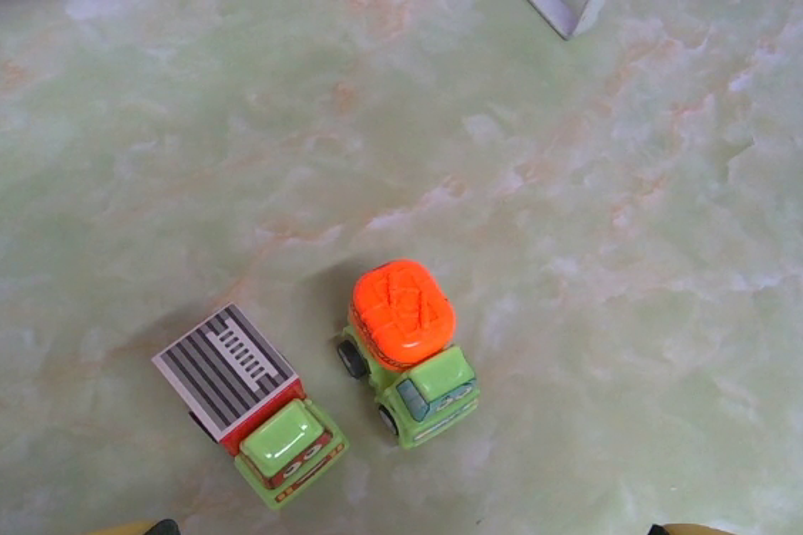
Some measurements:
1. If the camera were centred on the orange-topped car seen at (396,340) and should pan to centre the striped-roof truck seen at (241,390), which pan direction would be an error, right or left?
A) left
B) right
B
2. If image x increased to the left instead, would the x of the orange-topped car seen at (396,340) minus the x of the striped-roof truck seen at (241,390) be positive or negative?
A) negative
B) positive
A
